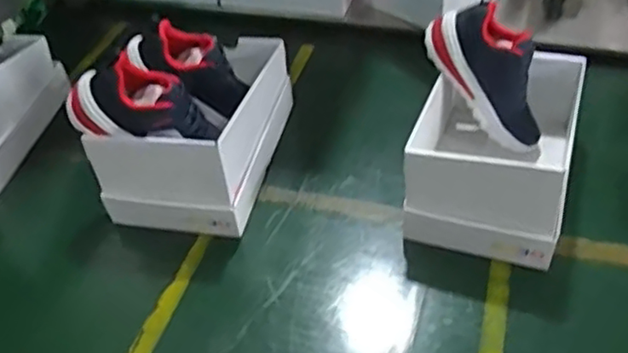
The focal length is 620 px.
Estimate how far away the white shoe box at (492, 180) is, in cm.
76.0
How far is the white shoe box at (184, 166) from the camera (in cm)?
80.7
